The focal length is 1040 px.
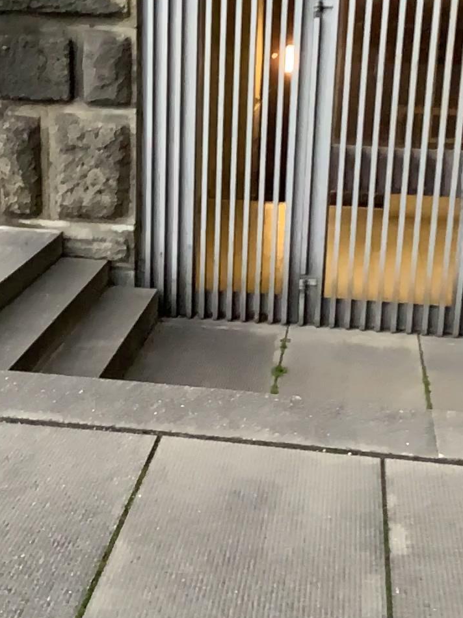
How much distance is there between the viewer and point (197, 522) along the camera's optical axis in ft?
9.75

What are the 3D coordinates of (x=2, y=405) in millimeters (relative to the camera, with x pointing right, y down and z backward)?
(-812, 341, -3671)

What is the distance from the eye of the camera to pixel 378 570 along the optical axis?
276cm

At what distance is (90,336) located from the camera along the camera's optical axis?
4850 millimetres

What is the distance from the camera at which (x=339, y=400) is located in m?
3.87

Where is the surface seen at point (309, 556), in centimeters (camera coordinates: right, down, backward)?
(21, 67, -282)

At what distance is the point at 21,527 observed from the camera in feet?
9.48

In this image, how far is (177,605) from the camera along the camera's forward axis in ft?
8.45

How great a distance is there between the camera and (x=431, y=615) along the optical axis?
8.48 ft

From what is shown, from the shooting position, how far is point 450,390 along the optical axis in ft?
13.3

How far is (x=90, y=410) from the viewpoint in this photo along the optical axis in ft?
12.0
